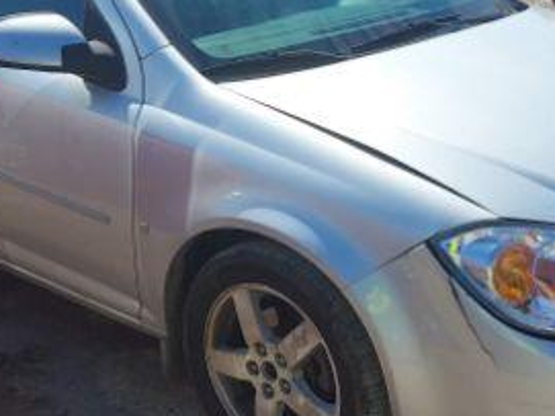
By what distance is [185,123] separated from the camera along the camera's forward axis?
3.08 metres

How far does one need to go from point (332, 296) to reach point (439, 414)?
1.24 ft

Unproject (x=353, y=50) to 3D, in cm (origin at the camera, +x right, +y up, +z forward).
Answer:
(22, 45, 333)

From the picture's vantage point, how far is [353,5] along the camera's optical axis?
360 centimetres

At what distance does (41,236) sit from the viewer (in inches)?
141

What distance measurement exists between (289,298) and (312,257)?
0.16 m

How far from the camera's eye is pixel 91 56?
319 cm

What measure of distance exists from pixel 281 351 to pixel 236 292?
20cm

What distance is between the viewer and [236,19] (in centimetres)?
338

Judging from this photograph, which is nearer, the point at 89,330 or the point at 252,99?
the point at 252,99

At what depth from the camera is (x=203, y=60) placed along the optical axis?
125 inches

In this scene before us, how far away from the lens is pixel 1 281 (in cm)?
449

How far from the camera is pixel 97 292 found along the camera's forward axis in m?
3.50

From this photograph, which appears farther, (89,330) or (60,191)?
(89,330)

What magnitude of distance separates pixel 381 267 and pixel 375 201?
6.1 inches

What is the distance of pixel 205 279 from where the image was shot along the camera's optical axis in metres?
3.08

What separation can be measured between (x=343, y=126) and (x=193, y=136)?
0.42 m

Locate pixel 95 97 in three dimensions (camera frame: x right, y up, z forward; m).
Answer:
(-0.51, 0.31, 3.29)

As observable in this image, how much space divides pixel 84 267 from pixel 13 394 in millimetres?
519

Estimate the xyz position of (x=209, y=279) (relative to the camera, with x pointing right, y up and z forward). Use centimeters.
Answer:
(-18, -19, 307)
